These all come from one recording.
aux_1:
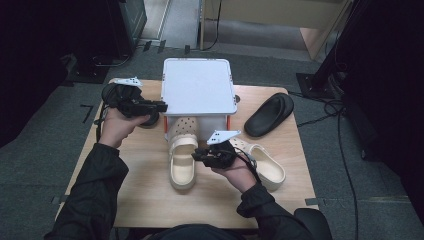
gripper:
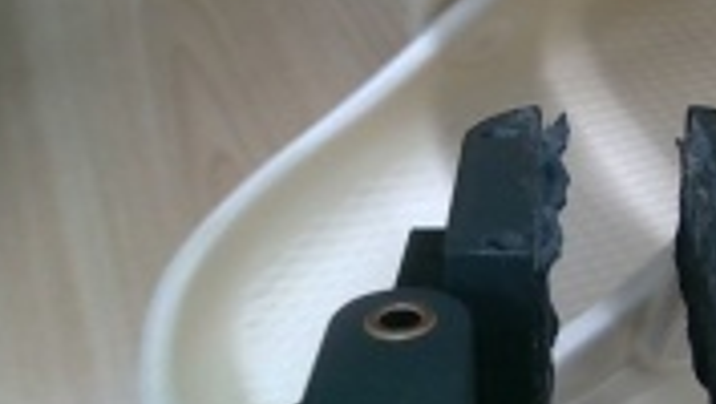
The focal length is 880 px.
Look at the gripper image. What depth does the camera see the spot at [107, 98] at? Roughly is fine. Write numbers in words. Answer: Twenty-nine centimetres.
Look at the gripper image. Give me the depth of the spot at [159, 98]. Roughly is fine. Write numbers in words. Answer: Twenty-eight centimetres.
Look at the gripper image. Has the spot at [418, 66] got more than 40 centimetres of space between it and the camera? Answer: No.
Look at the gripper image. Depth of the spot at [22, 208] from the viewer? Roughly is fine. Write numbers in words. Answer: Twenty-eight centimetres.
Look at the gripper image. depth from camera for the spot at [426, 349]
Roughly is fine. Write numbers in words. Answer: Seven centimetres.
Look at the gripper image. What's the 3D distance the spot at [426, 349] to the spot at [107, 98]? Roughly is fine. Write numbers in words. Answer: Twenty-four centimetres.
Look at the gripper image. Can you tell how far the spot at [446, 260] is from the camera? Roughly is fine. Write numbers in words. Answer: Eight centimetres.
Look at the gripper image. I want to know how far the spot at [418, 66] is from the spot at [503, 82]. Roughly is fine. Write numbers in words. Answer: Two centimetres.
